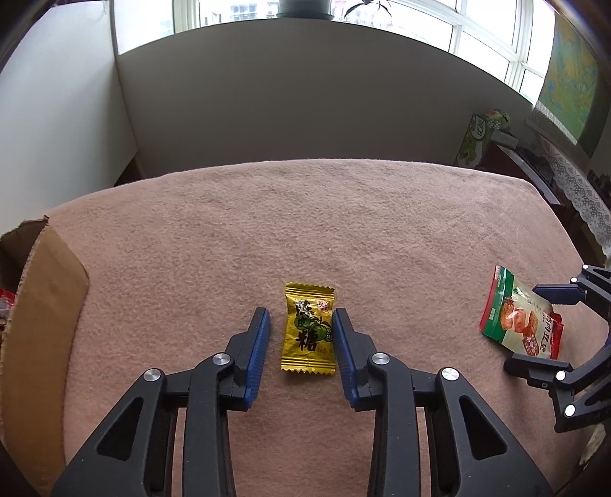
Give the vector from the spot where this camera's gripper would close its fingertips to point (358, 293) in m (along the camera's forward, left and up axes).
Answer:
(0.005, -0.035, 0.012)

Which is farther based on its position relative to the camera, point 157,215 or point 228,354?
point 157,215

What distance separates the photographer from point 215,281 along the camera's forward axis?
0.136 metres

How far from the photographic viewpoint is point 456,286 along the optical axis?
0.454ft

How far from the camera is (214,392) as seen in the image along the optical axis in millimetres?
60

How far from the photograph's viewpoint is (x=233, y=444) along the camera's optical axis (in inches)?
3.18

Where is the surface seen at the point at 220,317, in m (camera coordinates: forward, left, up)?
(0.123, 0.045, -0.035)

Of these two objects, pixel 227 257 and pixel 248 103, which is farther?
pixel 248 103

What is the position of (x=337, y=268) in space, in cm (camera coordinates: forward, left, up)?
(14.5, -2.3, -0.9)

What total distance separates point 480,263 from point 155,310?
0.787ft

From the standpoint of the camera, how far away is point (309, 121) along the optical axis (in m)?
0.568

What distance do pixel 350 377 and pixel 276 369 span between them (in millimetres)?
49

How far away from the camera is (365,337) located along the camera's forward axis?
3.66 inches

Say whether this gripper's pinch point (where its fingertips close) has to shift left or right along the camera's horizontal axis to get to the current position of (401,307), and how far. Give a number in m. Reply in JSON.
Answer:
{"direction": "right", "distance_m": 0.061}

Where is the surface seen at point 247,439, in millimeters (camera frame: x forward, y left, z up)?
(83, 25, -87)

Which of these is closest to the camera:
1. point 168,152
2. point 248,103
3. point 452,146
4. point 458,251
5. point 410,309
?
point 410,309

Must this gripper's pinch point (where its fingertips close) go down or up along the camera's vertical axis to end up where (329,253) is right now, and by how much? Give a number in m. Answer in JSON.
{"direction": "up", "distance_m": 0.035}

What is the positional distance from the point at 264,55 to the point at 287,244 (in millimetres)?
535

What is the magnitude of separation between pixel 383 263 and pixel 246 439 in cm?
13.1

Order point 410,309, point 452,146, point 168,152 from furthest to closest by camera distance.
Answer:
point 452,146 → point 168,152 → point 410,309

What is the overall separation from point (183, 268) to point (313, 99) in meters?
0.570

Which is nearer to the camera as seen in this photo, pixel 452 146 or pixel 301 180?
pixel 301 180

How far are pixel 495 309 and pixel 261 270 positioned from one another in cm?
16.6

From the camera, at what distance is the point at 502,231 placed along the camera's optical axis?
17.6cm

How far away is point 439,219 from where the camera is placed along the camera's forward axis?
7.03 inches

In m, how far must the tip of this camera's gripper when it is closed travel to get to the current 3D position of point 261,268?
0.037

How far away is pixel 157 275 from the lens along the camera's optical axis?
135 millimetres
